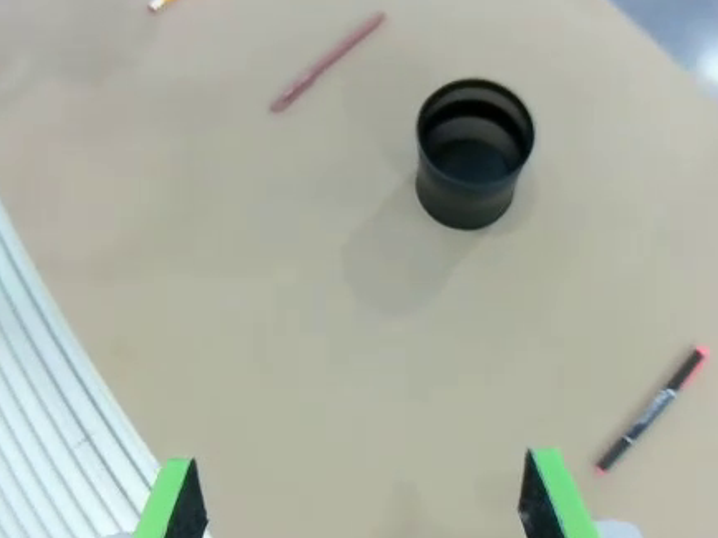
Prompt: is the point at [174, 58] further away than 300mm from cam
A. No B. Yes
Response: B

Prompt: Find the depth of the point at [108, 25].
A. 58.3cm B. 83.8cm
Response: A

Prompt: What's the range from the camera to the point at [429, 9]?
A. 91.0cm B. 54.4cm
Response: B

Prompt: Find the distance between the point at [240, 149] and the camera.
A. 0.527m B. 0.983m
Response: A

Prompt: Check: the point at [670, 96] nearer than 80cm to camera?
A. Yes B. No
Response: A

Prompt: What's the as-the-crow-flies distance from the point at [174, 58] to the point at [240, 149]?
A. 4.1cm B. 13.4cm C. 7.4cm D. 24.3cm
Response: B

